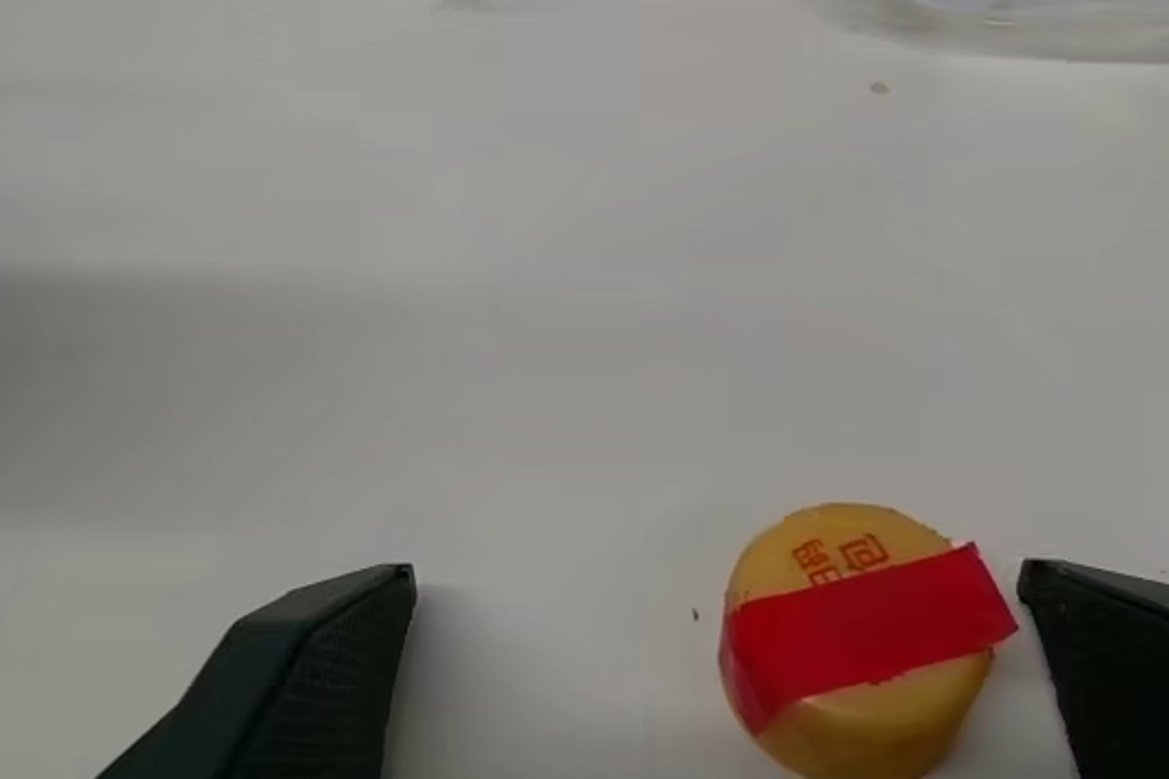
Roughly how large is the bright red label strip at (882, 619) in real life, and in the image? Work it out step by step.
Real size ≈ 3.0 cm
Opposite edges: (724, 677), (993, 580)
Size in the image = √((993 − 724)² + (677 − 580)²) = 286 px
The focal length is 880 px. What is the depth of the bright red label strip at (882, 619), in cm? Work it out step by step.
Distance = focal length × real size / size in the image = 880 × 3.0 / 286 = 9.2 cm
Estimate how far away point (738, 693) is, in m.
0.10
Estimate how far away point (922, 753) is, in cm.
9.1
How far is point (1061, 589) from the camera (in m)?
0.09
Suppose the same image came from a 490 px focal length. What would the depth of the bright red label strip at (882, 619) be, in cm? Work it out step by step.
Distance = focal length × real size / size in the image = 490 × 3.0 / 286 = 5.1 cm
